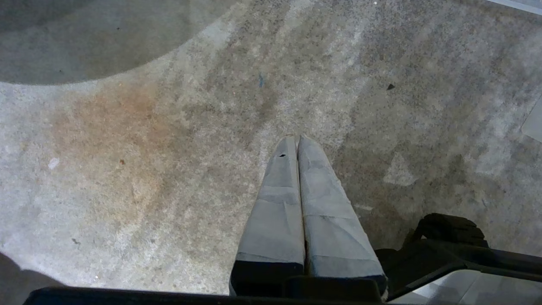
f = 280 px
Prompt: If I'm looking through this camera, how far away is the spot at pixel [51, 239]? In cm, please. Round it.
Response: 59 centimeters.

Prompt: Need depth of the spot at pixel [104, 67] from the camera. In cm, please. Round it.
Response: 54 centimeters.

Prompt: How far off is the spot at pixel [129, 235] from whoever took this picture? In cm, please. Round it.
Response: 58 centimeters.

